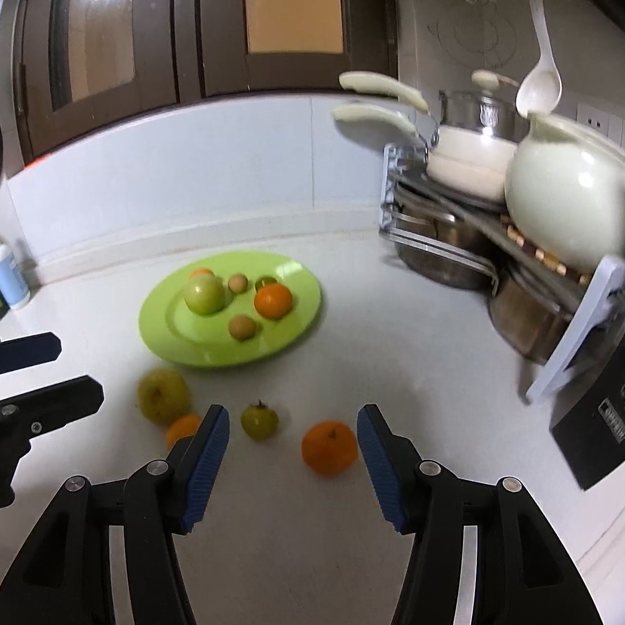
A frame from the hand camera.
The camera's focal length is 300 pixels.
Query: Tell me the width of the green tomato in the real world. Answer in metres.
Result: 0.030
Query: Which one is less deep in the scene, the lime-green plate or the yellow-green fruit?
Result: yellow-green fruit
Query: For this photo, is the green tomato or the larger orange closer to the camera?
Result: larger orange
